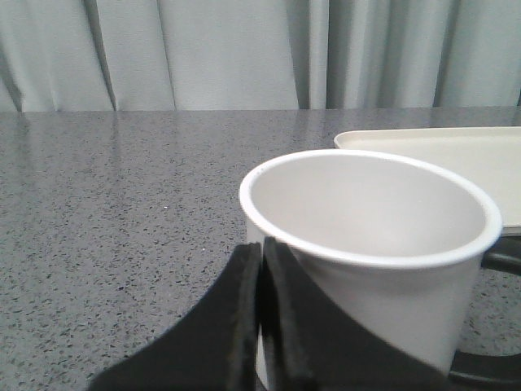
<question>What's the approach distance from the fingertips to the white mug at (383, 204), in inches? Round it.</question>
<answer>3 in</answer>
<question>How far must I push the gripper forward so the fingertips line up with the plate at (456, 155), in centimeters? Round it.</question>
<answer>31 cm</answer>
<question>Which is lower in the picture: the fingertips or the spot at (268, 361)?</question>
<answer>the spot at (268, 361)</answer>
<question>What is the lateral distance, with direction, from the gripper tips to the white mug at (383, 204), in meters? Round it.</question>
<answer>0.06 m right</answer>
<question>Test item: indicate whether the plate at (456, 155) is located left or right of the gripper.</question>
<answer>right</answer>
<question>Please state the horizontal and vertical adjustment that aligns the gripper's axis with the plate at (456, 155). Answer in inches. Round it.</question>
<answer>8 in right, then 2 in down</answer>
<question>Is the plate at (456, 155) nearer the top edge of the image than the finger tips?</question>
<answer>yes</answer>
